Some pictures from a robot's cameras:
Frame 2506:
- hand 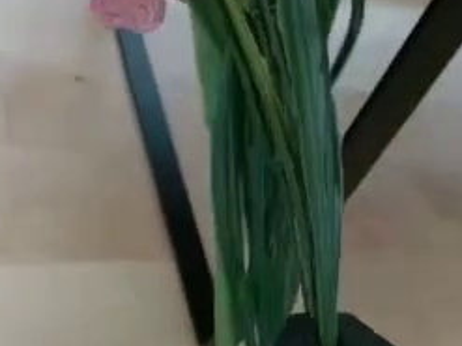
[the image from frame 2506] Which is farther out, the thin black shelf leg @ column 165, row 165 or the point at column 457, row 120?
The point at column 457, row 120 is farther.
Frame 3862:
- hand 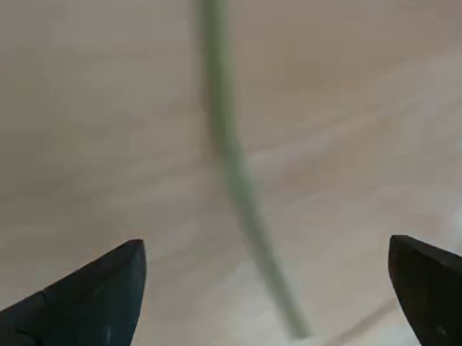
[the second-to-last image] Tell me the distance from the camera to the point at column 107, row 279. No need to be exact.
The camera is 19 centimeters from the point at column 107, row 279.
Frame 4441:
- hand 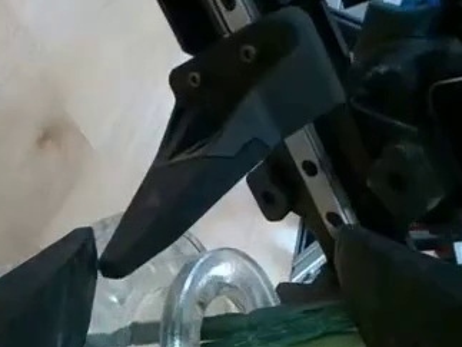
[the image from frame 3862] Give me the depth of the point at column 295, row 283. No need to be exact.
The camera is 18 centimeters from the point at column 295, row 283.
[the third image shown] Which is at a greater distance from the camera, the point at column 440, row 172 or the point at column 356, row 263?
The point at column 440, row 172, by depth.
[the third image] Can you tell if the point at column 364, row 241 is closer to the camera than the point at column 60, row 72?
yep
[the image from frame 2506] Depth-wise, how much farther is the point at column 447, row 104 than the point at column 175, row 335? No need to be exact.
Looks like 15 centimeters.
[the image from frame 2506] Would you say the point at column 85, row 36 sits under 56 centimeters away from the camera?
yep
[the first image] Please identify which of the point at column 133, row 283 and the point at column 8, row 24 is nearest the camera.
The point at column 133, row 283.
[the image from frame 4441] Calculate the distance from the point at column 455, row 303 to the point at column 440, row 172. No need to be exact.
It comes to 8 centimeters.
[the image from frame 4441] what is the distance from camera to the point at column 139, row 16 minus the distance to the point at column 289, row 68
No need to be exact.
Approximately 14 centimeters.
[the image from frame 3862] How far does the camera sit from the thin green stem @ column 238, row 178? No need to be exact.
Its depth is about 14 centimeters.
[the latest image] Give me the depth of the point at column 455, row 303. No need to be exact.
Approximately 7 centimeters.
